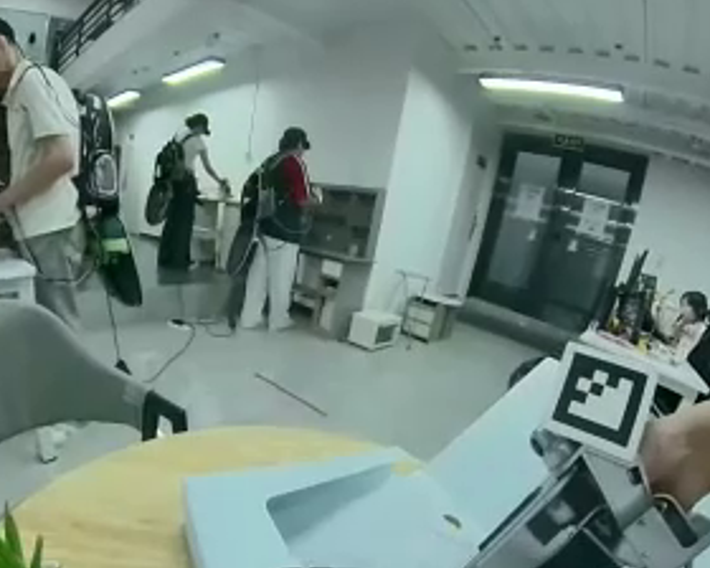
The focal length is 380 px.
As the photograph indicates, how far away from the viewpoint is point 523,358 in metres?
3.983

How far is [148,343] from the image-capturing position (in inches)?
92.01

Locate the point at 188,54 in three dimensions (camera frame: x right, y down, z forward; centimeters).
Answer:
(-180.6, -279.0, 416.5)

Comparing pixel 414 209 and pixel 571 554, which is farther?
pixel 414 209

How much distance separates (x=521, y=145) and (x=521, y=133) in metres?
0.166

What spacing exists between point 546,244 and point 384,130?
2675mm

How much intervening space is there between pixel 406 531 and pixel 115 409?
0.630 metres

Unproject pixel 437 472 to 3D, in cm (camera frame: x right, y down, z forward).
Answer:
(10.8, 22.6, 43.2)

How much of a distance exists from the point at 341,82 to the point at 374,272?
1.785m

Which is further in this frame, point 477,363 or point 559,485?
point 477,363

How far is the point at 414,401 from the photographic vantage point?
237.8cm

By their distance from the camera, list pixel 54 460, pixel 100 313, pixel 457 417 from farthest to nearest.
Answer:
pixel 100 313
pixel 457 417
pixel 54 460

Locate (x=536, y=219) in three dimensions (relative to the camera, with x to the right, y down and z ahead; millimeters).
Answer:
(2258, -869, 4840)

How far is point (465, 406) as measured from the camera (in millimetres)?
2457

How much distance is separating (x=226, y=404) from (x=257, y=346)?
88.2 centimetres

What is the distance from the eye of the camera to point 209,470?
370 mm

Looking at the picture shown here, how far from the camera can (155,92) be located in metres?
5.166

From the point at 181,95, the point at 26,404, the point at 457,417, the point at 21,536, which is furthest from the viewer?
the point at 181,95

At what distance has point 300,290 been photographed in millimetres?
3592

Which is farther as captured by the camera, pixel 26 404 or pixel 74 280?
pixel 74 280

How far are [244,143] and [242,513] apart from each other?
4474 millimetres

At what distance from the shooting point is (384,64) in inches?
130.15

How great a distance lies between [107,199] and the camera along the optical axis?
127.7 cm
